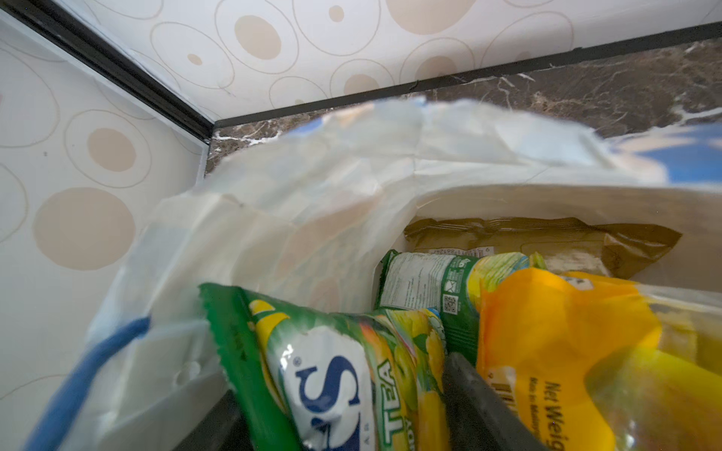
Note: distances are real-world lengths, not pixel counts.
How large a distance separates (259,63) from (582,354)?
1.457ft

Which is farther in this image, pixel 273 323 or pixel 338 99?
pixel 338 99

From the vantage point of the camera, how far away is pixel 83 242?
0.34 metres

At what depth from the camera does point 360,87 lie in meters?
0.40

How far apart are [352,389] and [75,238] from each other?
45.2cm

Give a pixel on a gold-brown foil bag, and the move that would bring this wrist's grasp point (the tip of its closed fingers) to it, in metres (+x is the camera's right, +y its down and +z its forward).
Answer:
[547, 241], offset (0.159, -0.038, 0.116)

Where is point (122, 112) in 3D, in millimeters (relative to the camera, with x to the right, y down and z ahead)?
(-361, -161, 385)

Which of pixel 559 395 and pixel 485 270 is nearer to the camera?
pixel 559 395

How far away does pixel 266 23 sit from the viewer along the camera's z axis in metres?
0.32

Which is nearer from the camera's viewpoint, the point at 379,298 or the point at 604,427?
the point at 604,427

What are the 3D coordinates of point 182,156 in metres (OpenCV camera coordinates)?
(-0.329, -0.122, 0.475)

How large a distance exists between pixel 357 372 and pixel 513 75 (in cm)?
37.6

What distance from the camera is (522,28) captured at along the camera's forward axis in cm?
30.5

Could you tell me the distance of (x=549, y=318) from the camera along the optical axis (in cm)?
9.5

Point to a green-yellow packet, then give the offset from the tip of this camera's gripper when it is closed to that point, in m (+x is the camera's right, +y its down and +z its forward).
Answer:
(343, 351), offset (-0.004, -0.015, -0.017)

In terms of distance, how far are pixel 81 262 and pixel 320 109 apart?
38.8 centimetres

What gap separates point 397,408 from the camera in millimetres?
88

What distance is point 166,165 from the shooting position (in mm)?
446

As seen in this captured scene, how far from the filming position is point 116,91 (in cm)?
37.9
